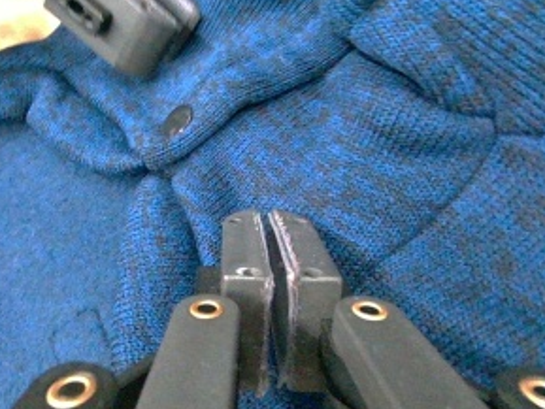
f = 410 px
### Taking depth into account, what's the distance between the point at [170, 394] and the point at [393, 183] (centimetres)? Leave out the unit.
6.7

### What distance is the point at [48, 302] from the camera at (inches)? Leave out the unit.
4.5

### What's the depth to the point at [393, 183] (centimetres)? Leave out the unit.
9.5

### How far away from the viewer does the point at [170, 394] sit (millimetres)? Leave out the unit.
49

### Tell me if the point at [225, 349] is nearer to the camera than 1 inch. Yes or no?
No.

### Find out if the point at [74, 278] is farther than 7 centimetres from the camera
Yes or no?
Yes.

